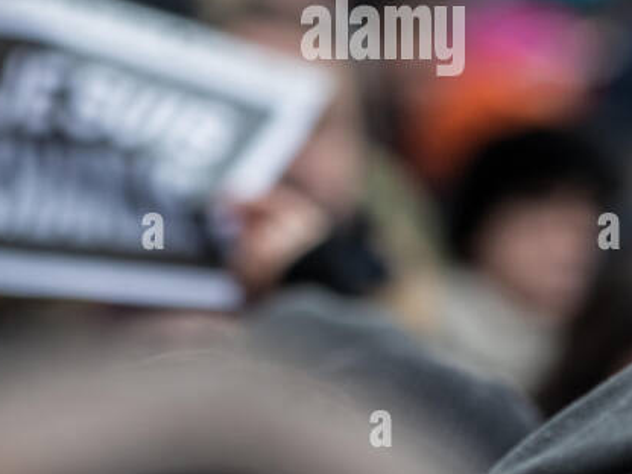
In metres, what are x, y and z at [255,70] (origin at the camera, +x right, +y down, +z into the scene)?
(-0.09, -0.24, 8.30)

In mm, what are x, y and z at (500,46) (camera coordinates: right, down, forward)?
(450, -465, 13942)

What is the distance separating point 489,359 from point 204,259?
6.63 ft

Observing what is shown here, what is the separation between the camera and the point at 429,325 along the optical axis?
8.87 metres

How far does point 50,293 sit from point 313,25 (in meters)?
2.46

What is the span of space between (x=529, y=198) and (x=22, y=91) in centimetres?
399

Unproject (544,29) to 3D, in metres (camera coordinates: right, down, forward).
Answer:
(0.59, -0.54, 14.87)

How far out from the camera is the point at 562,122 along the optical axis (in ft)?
41.7

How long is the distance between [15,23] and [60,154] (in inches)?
7.8

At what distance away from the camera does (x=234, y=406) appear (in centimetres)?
252

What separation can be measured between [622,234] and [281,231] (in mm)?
2224

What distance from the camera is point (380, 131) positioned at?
1498 centimetres

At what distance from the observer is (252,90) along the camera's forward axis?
27.2 feet

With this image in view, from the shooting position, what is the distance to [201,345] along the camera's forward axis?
732 centimetres

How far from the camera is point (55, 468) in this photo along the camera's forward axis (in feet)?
8.03

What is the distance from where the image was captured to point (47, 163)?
8.15 metres

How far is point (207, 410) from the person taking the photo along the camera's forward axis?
8.22ft

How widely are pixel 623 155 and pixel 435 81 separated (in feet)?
3.78
